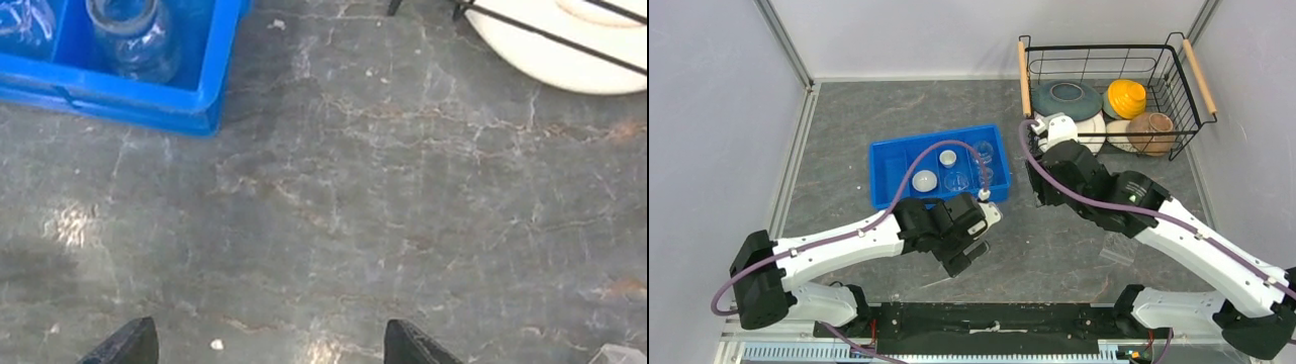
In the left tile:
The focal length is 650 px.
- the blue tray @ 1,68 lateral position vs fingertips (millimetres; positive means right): -131
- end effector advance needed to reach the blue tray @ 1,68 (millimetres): 187
